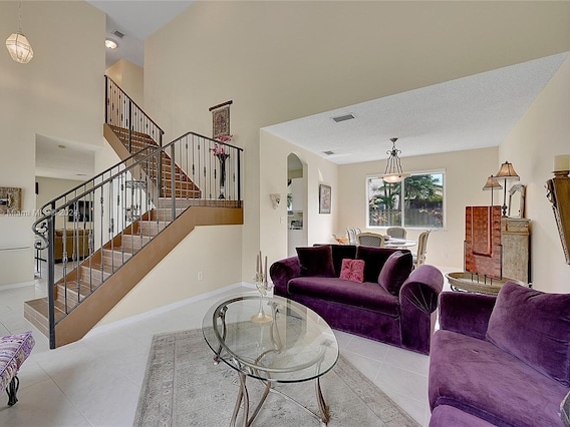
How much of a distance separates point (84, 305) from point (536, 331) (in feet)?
12.1

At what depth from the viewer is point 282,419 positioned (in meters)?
1.71

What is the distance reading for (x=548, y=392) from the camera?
4.58 ft

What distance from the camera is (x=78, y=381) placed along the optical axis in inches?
79.0

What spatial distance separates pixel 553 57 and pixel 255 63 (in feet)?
12.5

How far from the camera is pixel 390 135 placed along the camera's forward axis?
511cm

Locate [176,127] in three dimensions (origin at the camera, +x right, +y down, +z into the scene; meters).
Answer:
(-2.45, -1.92, 5.87)

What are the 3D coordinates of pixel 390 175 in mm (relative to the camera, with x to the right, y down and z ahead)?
(2062, -740, 5400)

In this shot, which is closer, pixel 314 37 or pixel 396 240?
pixel 314 37

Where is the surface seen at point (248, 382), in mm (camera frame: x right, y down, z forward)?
(-294, 1327, 2092)

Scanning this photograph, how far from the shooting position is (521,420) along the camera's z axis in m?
1.22

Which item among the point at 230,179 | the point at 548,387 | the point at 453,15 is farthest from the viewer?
the point at 230,179

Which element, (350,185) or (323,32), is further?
(350,185)

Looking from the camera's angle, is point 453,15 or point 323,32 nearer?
point 453,15

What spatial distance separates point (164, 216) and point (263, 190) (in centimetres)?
170

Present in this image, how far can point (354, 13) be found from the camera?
12.0 feet

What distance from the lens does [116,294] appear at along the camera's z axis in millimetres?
2955

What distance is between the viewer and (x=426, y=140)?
5.46 meters

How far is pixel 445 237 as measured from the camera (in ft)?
21.8

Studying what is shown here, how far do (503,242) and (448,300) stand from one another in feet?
8.36

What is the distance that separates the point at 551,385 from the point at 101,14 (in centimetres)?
849

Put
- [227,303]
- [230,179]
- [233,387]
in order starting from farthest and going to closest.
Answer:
[230,179]
[227,303]
[233,387]

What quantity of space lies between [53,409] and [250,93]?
466 cm
